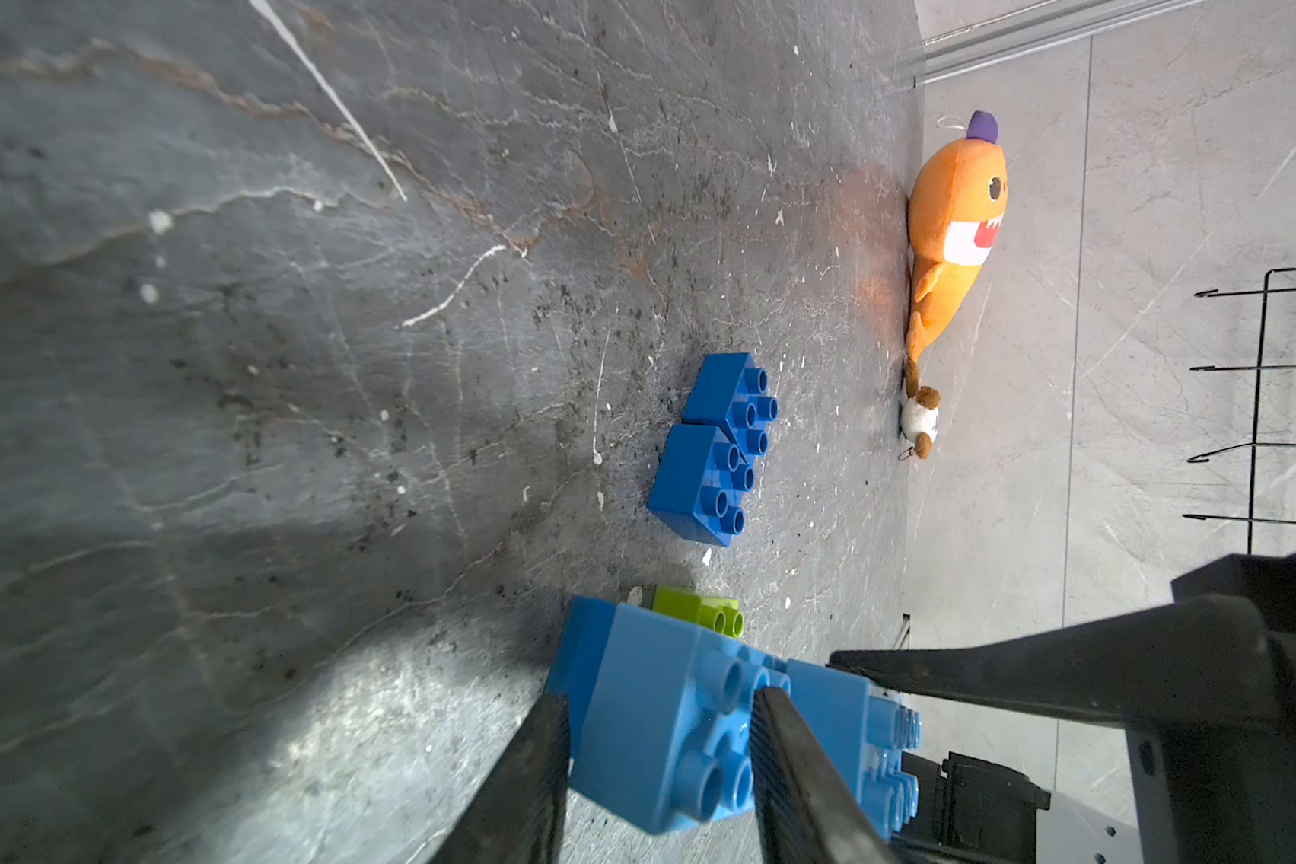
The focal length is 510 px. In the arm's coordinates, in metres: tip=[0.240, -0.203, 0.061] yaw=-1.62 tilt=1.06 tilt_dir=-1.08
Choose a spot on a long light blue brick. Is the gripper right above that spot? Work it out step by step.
Long light blue brick: pixel (644, 736)
Going straight down, the gripper lands at: (659, 726)
Error right in the image ≈ -0.006 m
Error up in the image ≈ 0.001 m
Image right, in the arm's axes = (cos(yaw), sin(yaw)) = (cos(-1.62), sin(-1.62)) = (-0.049, -0.999)
Image up, in the arm's axes = (-sin(yaw), cos(yaw)) = (0.999, -0.049)
Move = error right * image right + error up * image up = -0.006 * (-0.049, -0.999) + 0.001 * (0.999, -0.049) = (0.001, 0.006) m
New position = tip + move = (0.240, -0.203) + (0.001, 0.006) = (0.241, -0.197) m
Length of the move = sqrt(0.001^2 + 0.006^2) = 0.006 m
Lined up (within 0.02 m)? 0.006 < 0.02, so yes
